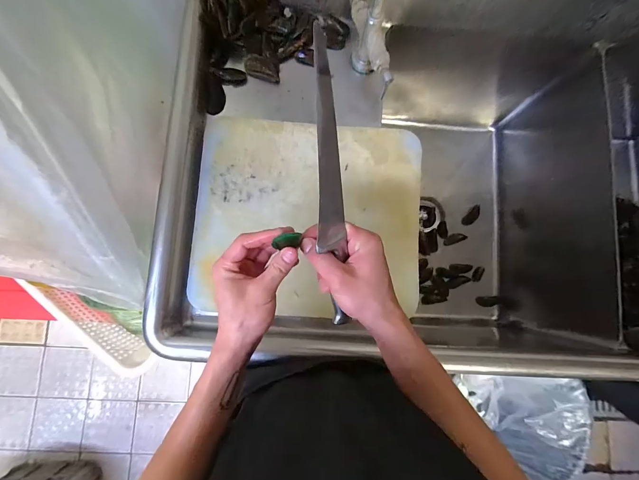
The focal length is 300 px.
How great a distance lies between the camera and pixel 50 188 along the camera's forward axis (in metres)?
0.328

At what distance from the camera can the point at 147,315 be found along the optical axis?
1.529 ft

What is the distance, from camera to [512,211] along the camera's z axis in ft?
2.975

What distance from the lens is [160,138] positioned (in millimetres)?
545

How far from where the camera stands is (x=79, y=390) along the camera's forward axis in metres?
1.239

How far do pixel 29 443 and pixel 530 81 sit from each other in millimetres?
2157

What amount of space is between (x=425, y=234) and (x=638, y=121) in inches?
31.13

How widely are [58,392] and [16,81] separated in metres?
1.450

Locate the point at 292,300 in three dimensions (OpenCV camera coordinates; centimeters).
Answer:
(-4.7, 10.4, 52.2)

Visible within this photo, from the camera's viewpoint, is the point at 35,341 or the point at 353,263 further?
the point at 35,341

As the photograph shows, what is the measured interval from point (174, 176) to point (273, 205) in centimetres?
17.0

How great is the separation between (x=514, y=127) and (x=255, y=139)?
77.3 centimetres

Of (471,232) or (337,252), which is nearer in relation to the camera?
(337,252)

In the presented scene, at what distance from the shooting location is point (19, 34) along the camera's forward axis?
0.284 m

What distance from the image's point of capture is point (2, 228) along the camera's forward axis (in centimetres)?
33.7

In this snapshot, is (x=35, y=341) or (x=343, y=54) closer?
(x=343, y=54)

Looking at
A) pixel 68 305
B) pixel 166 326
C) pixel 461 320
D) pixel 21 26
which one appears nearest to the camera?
pixel 21 26

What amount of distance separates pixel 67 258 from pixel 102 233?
5.6 centimetres

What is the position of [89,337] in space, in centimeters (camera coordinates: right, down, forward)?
(-49.1, 20.7, 64.6)

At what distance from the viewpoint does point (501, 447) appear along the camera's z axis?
0.329 metres

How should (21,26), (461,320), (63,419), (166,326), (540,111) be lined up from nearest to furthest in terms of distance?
(21,26) < (166,326) < (540,111) < (461,320) < (63,419)

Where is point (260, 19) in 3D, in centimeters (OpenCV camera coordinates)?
(-11.1, -41.4, 57.0)

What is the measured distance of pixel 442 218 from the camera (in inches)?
36.58
